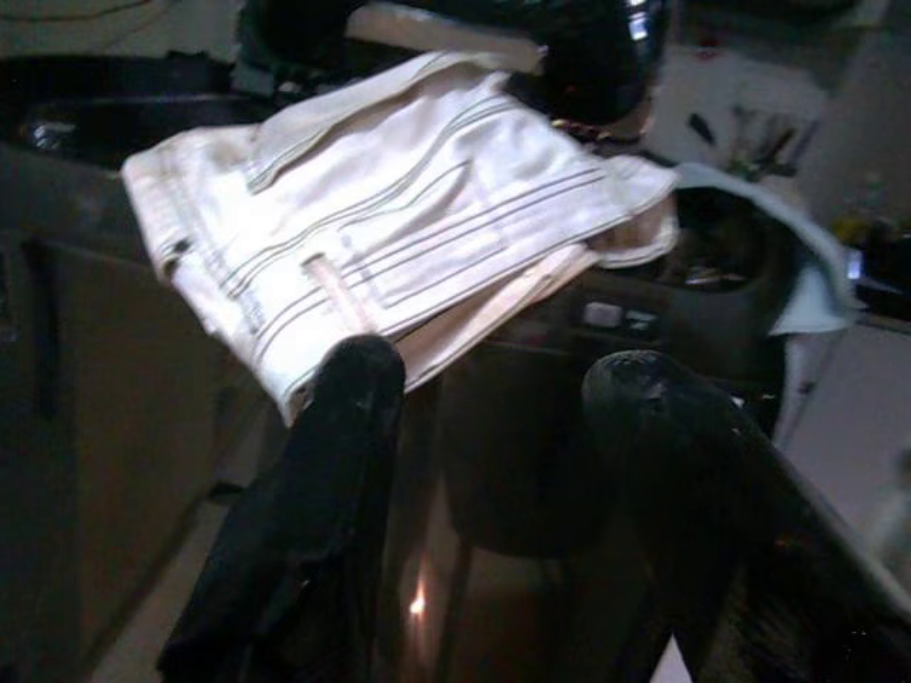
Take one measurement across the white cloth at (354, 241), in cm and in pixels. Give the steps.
Real size ≈ 20.8 cm
Edge pixels: (183, 297), (604, 160)
Size in pixels = √((604 − 183)² + (297 − 160)²) = 443 px
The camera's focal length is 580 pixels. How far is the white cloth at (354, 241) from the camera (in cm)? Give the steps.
Distance = focal length × real size / size in pixels = 580 × 20.8 / 443 = 27.2 cm
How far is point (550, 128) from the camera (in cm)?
28.3
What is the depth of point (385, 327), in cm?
23.1
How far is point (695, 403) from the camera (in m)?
0.077
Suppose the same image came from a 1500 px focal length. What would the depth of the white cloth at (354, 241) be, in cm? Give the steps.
Distance = focal length × real size / size in pixels = 1500 × 20.8 / 443 = 70.4 cm
